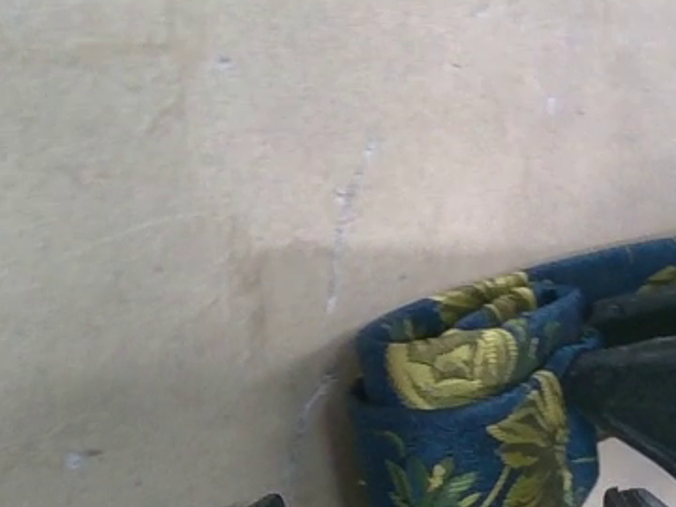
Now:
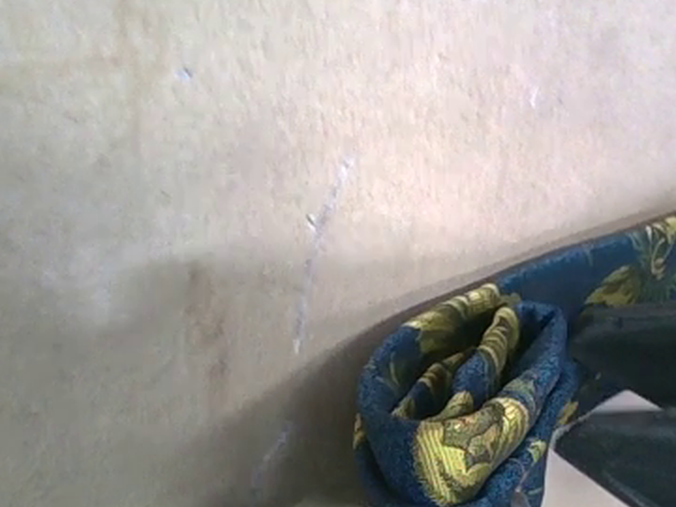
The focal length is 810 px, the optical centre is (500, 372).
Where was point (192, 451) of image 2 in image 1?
[236, 386]
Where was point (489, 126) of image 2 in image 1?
[507, 128]
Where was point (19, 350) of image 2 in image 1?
[86, 270]
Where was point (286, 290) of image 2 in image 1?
[318, 252]
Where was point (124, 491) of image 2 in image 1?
[175, 412]
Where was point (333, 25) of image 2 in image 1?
[349, 31]
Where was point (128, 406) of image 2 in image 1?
[178, 334]
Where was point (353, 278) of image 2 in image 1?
[383, 251]
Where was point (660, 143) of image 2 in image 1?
out of view
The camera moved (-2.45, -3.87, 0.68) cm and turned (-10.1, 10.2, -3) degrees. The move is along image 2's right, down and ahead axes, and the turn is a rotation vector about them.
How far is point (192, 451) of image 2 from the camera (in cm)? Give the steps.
Same point in image 1: (236, 386)
Lens distortion: small
Corrected for the turn = (236, 386) rotated by (10.1, -10.2, 3) degrees = (63, 218)
Disparity in y = 218 − 451 = -233 px
Pixels from centre = 218 − 372 = -154 px
Depth = (focal length × move down − pixels from centre × move ahead) ÷ disparity = (810 × (-3.87) − (-154) × 0.68) ÷ (-233) = (-3134.7 − (-104.72)) ÷ (-233) = -3029.98 ÷ (-233) = 13.0 cm
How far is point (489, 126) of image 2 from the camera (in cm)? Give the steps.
Same point in image 1: (507, 128)
Lens distortion: small
Corrected for the turn = (507, 128) rotated by (10.1, -10.2, 3) degrees = (374, -46)
Disparity in y = -46 − 126 = -172 px
Pixels from centre = -46 − 372 = -418 px
Depth = (focal length × move down − pixels from centre × move ahead) ÷ disparity = (810 × (-3.87) − (-418) × 0.68) ÷ (-172) = (-3134.7 − (-284.24)) ÷ (-172) = -2850.46 ÷ (-172) = 16.6 cm
